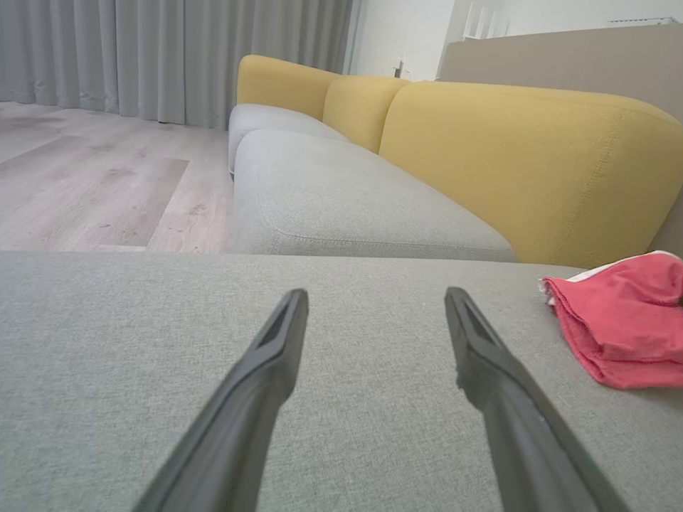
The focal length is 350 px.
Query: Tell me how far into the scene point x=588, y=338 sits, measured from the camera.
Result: about 290 millimeters
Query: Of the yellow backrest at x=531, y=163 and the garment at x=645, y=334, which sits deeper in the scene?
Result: the yellow backrest
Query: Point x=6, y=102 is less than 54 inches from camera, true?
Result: no
